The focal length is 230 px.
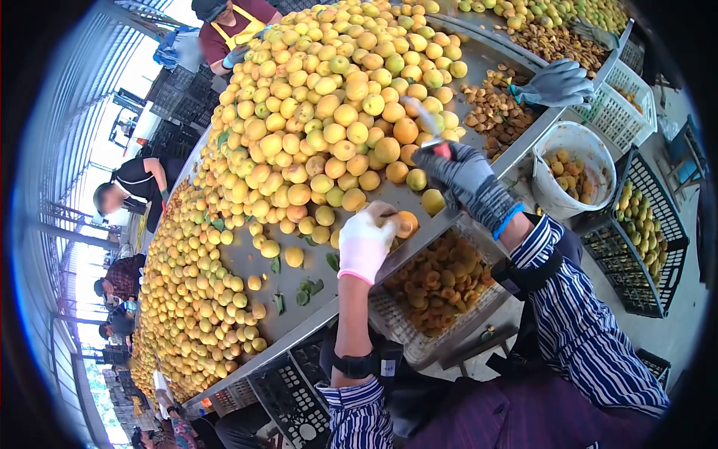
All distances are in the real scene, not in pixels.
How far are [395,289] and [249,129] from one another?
66.3 centimetres

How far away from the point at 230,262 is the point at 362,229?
0.555 meters

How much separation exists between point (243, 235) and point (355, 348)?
539 mm

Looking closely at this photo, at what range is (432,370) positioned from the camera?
70.1cm

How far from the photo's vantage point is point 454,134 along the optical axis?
15.86 inches

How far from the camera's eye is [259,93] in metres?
0.448

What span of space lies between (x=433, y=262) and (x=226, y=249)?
0.675m

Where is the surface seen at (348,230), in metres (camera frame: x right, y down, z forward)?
(-0.024, -0.002, 0.323)

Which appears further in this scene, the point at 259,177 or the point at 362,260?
the point at 259,177

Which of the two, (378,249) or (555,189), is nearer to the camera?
(378,249)

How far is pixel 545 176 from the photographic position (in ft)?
1.547

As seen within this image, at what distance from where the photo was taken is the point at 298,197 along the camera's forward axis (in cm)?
48.7

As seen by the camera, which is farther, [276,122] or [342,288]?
[276,122]

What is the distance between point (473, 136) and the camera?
0.402 meters

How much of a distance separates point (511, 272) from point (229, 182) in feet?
2.234

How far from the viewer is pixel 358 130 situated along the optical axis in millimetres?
400

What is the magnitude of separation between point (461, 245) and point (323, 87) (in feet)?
1.878

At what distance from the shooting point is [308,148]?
456mm

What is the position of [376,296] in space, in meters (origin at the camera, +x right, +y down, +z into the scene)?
(0.032, 0.192, 0.666)

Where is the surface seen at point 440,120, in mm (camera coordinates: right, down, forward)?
(141, -209, 379)

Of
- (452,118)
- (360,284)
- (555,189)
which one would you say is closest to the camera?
(360,284)

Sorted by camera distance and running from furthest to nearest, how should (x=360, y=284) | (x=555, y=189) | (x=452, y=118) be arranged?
(x=555, y=189) → (x=452, y=118) → (x=360, y=284)

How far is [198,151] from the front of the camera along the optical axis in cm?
86.2
